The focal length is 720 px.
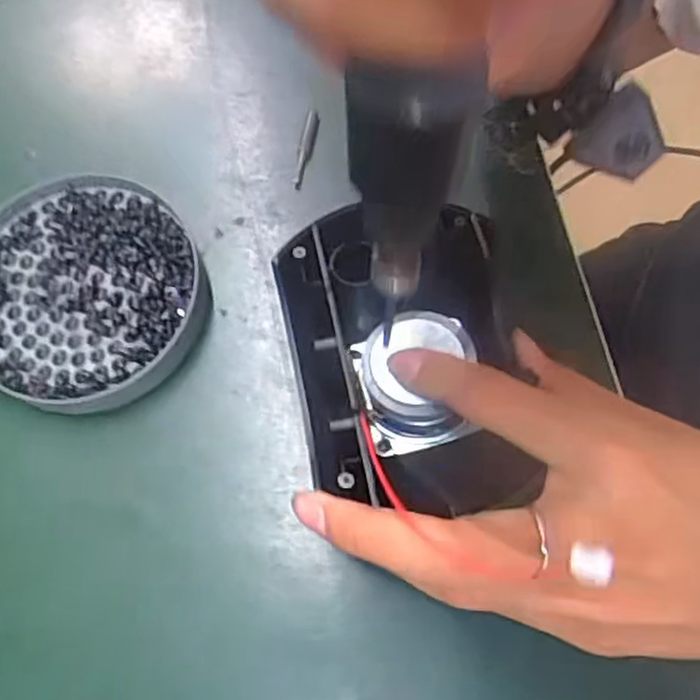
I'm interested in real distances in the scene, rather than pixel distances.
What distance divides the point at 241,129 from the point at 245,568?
0.221 meters

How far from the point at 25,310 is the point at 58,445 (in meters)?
0.067

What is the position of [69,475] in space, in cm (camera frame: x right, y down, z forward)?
(-12.6, 5.7, 32.0)

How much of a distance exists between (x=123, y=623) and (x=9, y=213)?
0.666ft

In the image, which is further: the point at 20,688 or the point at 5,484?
the point at 5,484

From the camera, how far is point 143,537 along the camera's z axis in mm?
311

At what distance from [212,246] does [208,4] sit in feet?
0.493

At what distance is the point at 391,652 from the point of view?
0.953ft

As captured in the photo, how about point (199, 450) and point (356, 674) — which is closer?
point (356, 674)

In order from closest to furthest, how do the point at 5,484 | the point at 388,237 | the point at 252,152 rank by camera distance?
the point at 388,237
the point at 5,484
the point at 252,152

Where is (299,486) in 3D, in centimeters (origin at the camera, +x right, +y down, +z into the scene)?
(-2.2, 6.0, 31.7)

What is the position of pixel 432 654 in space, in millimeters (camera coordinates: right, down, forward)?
(33, 122, 289)

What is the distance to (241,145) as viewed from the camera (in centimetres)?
37.4

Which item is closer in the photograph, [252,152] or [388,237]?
[388,237]

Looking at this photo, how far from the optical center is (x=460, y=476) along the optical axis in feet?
0.921

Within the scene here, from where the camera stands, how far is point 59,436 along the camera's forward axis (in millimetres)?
324

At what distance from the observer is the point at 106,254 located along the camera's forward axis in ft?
1.120

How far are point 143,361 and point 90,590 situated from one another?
101 mm

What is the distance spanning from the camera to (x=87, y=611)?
30.0 centimetres

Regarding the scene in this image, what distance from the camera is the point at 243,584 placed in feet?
0.995

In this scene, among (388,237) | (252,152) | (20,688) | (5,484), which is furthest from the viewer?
(252,152)

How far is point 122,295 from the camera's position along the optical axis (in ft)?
1.100

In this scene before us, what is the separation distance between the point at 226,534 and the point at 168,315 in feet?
0.334
